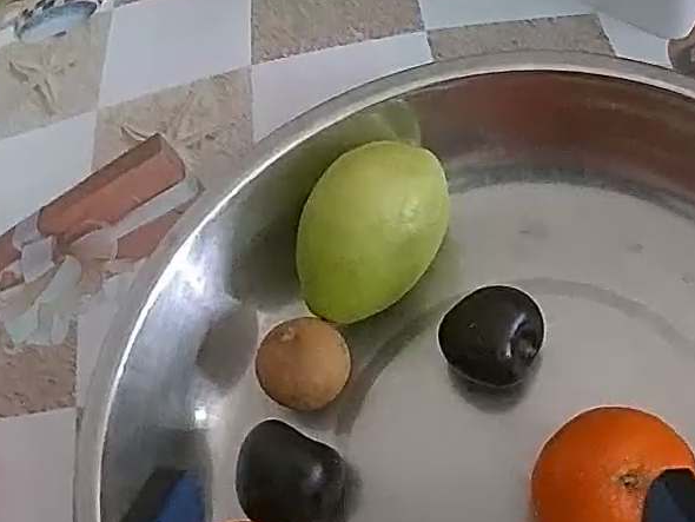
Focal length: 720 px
(1) For the part of the steel bowl at pixel (692,243) to be deleted by the crop, which half of the frame should be trimmed off, left or right?
a. right
b. left
Solution: a
(2) To look directly at the steel bowl at pixel (692,243), should a person sharing the camera's viewpoint turn left or right?
a. right
b. left
Solution: a
